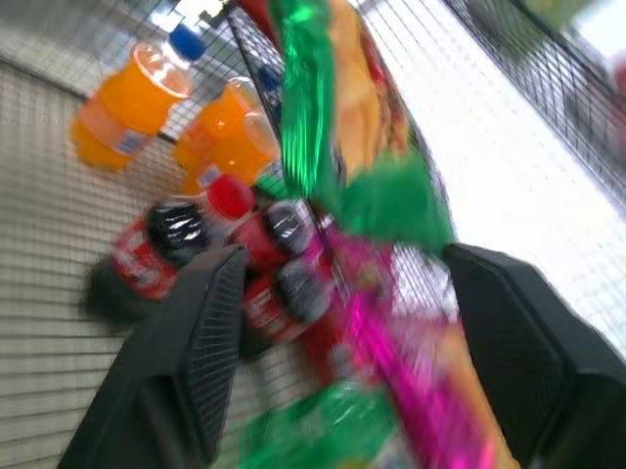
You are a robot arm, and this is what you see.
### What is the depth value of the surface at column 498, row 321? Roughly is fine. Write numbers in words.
Eight centimetres.

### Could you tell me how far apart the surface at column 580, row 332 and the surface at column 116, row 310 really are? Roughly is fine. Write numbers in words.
Twenty-seven centimetres.

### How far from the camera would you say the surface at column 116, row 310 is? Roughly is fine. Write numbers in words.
Twenty-six centimetres.

